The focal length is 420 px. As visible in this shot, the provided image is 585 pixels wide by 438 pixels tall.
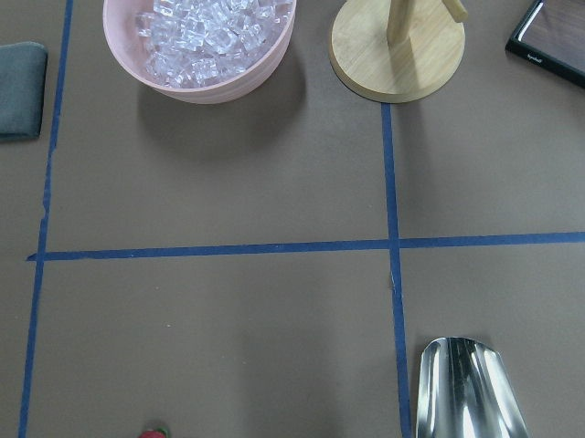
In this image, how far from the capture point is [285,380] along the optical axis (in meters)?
0.43

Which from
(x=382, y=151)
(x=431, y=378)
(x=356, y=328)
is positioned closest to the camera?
(x=431, y=378)

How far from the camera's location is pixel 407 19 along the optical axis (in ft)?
1.40

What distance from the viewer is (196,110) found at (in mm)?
498

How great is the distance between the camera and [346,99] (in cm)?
47.6

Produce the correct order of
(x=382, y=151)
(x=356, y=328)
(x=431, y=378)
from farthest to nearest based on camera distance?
(x=382, y=151), (x=356, y=328), (x=431, y=378)

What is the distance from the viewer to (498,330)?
40.9cm

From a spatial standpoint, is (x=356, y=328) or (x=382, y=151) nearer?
(x=356, y=328)

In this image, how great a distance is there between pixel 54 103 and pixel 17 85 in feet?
0.16

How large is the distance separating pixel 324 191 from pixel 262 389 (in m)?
0.21

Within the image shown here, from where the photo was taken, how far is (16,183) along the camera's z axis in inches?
20.11

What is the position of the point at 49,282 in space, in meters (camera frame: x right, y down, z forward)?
(-0.278, 0.074, 0.481)

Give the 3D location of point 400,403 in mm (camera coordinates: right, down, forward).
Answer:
(104, 180, 408)

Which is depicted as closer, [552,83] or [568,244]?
[568,244]

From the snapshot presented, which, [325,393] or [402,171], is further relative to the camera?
[402,171]

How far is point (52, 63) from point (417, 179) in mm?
475

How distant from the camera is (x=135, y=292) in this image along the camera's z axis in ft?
1.52

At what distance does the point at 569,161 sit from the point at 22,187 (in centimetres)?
61.4

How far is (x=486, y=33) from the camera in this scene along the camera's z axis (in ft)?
1.54

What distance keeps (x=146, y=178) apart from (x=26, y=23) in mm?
289

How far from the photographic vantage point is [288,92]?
48.7cm

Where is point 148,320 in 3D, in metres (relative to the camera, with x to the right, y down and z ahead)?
(-0.157, 0.112, 0.457)

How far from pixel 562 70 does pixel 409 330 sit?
31.6 centimetres
